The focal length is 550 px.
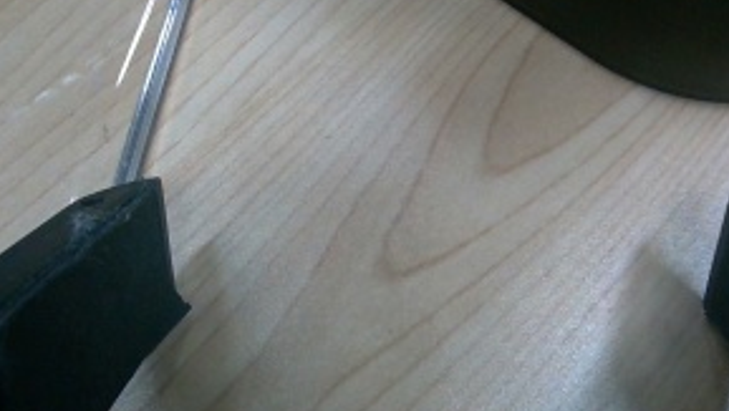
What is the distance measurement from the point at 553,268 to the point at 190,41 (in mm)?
88

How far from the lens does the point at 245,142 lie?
4.27 inches

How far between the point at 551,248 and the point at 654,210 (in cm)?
2.2

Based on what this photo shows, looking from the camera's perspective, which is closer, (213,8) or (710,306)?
(710,306)

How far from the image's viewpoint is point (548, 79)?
4.41 inches

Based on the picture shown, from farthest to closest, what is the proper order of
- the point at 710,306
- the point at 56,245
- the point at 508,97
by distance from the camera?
the point at 508,97, the point at 710,306, the point at 56,245

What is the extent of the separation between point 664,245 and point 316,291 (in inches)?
2.49

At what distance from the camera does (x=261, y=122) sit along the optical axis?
110 millimetres

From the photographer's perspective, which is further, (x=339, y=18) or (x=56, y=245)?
(x=339, y=18)

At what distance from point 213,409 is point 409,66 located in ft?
0.24

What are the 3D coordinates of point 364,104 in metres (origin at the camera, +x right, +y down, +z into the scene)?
(0.000, -0.021, 0.111)

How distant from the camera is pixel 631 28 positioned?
0.10m

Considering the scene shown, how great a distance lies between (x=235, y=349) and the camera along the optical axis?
9.3cm

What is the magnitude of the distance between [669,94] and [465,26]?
4.5 cm

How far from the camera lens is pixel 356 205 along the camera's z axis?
0.10 metres

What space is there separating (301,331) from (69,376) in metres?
0.04

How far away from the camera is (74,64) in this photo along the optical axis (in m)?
0.12

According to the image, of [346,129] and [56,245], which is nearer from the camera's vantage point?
[56,245]

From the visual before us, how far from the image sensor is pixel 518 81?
0.11m

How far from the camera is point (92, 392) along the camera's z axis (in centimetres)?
6.8

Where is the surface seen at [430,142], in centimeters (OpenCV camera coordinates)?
(1.3, -1.2, 10.7)

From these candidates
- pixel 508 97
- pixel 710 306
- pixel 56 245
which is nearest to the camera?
pixel 56 245

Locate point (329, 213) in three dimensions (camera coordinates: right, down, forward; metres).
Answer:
(-0.006, 0.001, 0.102)
